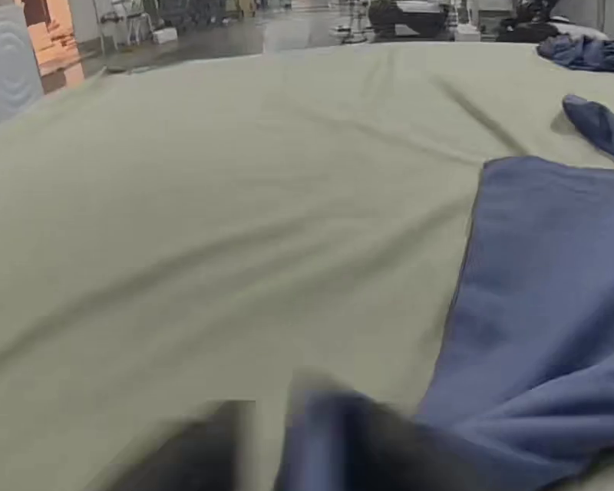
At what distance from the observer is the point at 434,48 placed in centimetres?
87.0

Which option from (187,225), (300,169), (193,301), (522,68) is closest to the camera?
(193,301)

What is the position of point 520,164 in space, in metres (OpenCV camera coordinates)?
(0.177, -0.065, 0.328)

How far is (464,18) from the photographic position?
3.689m

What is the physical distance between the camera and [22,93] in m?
2.283

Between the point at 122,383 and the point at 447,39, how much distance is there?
4.172m

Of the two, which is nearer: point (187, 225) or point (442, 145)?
point (187, 225)

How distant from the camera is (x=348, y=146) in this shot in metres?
0.410

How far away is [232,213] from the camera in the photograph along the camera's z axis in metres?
0.319

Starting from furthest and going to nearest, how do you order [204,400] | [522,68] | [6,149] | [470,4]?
[470,4], [522,68], [6,149], [204,400]

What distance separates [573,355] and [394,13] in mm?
4185

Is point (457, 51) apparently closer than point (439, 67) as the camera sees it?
No

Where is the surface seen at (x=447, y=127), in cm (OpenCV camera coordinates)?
(14.9, -12.4, 43.5)

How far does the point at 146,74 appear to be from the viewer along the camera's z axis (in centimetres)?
90.9

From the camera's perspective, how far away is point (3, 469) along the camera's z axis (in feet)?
0.482

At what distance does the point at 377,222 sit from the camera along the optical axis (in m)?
0.289

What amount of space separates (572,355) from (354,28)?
4.731 metres

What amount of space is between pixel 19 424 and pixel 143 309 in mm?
95

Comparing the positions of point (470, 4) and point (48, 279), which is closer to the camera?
point (48, 279)

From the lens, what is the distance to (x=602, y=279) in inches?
7.71

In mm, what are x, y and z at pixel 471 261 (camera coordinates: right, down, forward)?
(94, 10, 237)

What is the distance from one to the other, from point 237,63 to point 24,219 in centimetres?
65.2

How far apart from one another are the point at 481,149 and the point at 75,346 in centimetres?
36.4
